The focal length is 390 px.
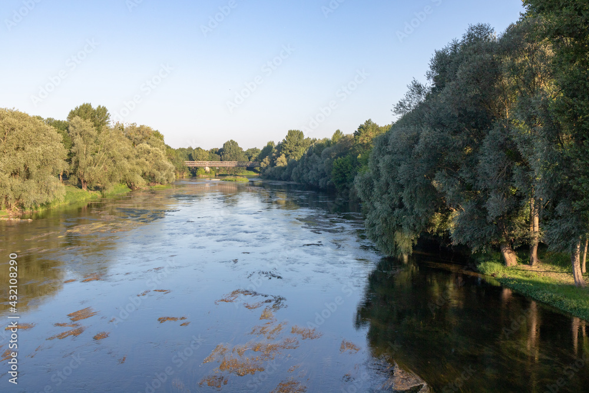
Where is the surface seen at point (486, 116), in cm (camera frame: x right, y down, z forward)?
(1103, -461, 2225)

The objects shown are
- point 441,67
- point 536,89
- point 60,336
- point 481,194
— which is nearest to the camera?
point 60,336

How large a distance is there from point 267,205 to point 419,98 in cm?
3783

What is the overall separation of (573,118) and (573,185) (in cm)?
277

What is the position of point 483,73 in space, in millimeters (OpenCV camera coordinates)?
(10292, -6712, 21078)

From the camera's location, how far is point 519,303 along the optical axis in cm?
1917

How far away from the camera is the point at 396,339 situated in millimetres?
15422

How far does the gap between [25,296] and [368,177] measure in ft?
84.2

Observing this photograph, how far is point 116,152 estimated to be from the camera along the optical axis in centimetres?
6806

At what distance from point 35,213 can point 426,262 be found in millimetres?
43904

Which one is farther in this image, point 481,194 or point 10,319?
point 481,194

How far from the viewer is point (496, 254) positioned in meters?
26.0

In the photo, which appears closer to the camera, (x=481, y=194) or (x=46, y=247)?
(x=481, y=194)

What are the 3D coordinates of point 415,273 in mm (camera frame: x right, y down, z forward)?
(7857, 4970, 25094)

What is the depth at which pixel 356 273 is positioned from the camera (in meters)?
25.1

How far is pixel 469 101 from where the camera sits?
2177cm

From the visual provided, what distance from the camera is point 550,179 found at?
1652 cm

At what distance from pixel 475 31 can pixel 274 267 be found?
2031 centimetres

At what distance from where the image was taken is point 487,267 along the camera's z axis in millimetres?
24141

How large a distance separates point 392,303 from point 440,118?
38.3 ft

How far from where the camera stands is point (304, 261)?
90.5 ft

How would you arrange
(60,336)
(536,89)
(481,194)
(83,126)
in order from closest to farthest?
1. (60,336)
2. (536,89)
3. (481,194)
4. (83,126)

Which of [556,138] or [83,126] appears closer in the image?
[556,138]
